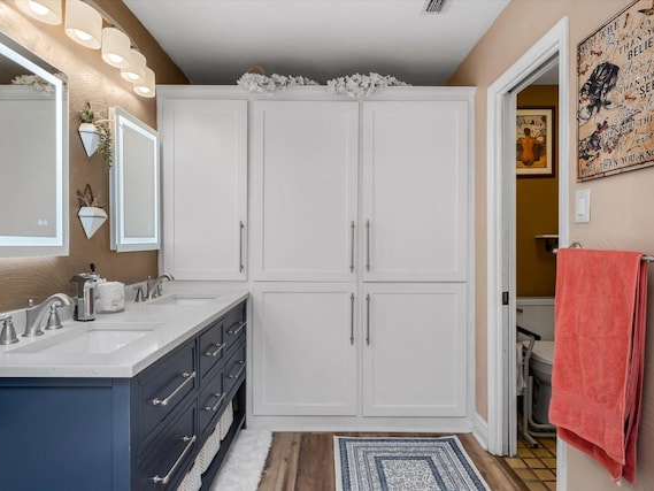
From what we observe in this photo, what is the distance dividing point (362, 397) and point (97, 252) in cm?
181

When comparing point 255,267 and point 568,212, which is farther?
point 255,267

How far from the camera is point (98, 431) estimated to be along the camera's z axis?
114 cm

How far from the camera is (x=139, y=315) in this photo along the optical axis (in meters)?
1.90

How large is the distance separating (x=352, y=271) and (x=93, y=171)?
1.57 meters

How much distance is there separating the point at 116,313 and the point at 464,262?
80.9 inches

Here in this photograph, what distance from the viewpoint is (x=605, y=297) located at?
1357 millimetres

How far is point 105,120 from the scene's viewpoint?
79.7 inches

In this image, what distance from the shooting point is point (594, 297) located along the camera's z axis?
1.40m

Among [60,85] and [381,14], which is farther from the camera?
[381,14]

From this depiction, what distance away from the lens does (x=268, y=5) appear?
225 cm

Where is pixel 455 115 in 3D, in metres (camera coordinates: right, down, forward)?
(0.85, -0.86, 2.72)

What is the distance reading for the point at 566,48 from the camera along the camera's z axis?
1687 mm

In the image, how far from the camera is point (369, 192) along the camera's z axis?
2.72 m

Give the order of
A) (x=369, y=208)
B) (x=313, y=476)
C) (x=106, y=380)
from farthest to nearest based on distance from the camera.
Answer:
(x=369, y=208), (x=313, y=476), (x=106, y=380)

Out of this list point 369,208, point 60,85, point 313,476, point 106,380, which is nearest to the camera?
point 106,380

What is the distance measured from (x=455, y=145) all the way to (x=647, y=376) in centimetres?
180

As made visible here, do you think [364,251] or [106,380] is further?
[364,251]

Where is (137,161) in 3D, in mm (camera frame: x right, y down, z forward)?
(-1091, -483, 2396)

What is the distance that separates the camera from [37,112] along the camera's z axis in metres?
1.56

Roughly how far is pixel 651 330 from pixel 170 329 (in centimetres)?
161

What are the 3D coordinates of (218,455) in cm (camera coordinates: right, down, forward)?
(-56, 110, 217)

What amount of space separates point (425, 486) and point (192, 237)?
1995mm
